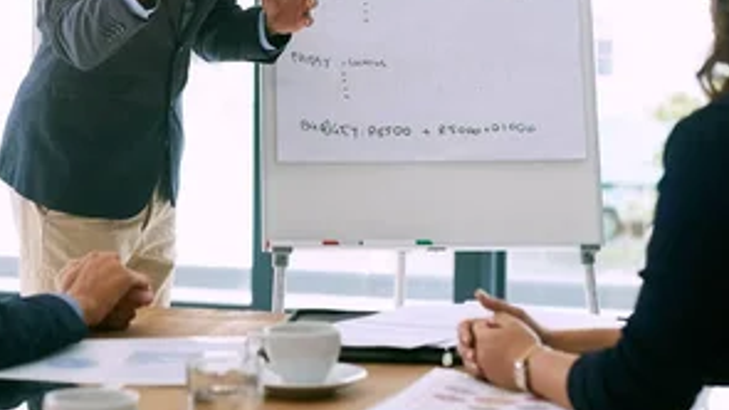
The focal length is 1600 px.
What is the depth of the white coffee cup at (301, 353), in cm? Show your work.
Opposite edges: (262, 351), (340, 351)
Real size ≈ 8.5 cm
Size in the image = 340 − 262 = 78 px
Distance = focal length × real size / size in the image = 1600 × 8.5 / 78 = 174.4 cm
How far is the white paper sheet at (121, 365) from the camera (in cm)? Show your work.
Opposite edges: (0, 374), (246, 339)
Real size ≈ 29.7 cm
Size in the image = √((246 − 0)² + (374 − 339)²) = 248 px
Distance = focal length × real size / size in the image = 1600 × 29.7 / 248 = 191.6 cm
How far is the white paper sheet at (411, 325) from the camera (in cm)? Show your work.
Opposite edges: (334, 324), (485, 315)
Real size ≈ 20.2 cm
Size in the image = √((485 − 334)² + (324 − 315)²) = 151 px
Distance = focal length × real size / size in the image = 1600 × 20.2 / 151 = 214.0 cm
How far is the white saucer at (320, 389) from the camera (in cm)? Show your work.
Opposite edges: (261, 384), (366, 377)
Real size ≈ 11.5 cm
Size in the image = √((366 − 261)² + (384 − 377)²) = 105 px
Distance = focal length × real size / size in the image = 1600 × 11.5 / 105 = 175.2 cm
